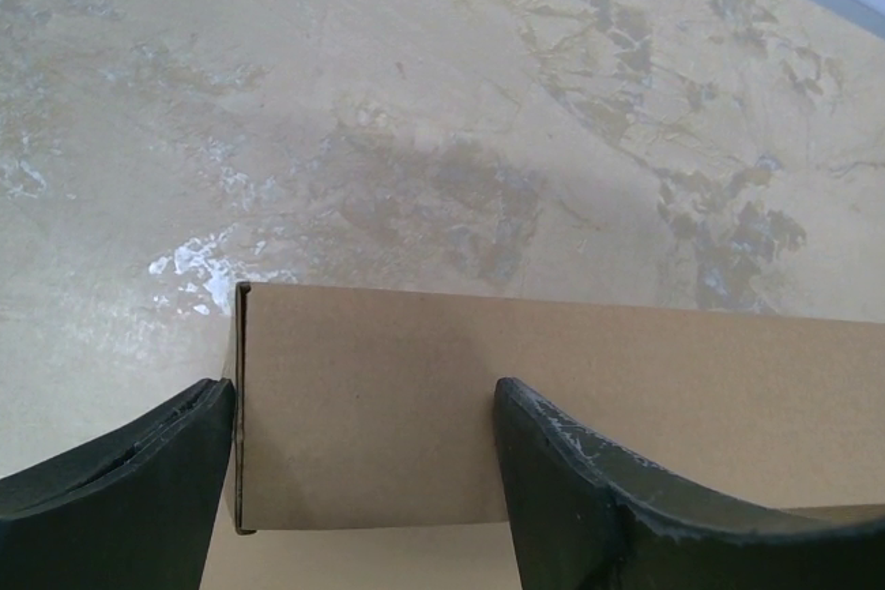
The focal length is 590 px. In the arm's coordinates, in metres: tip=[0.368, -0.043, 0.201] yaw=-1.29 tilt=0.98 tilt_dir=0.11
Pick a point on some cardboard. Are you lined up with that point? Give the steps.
Cardboard: at (795, 410)
Spot straight below the gripper: (363, 392)
Error right in the image ≈ 0.135 m
Error up in the image ≈ -0.007 m
Image right, in the arm's axes = (cos(yaw), sin(yaw)) = (cos(-1.29), sin(-1.29)) = (0.277, -0.961)
Image up, in the arm's axes = (-sin(yaw), cos(yaw)) = (0.961, 0.277)
Move = error right × image right + error up × image up = 0.135 × (0.277, -0.961) + (-0.007) × (0.961, 0.277) = (0.031, -0.132) m
Target = tip + move = (0.368, -0.043) + (0.031, -0.132) = (0.399, -0.175) m
Distance to move = √(0.031² + (-0.132)²) = 0.136 m
Lined up (within 0.02 m)? 0.136 ≥ 0.02, so no
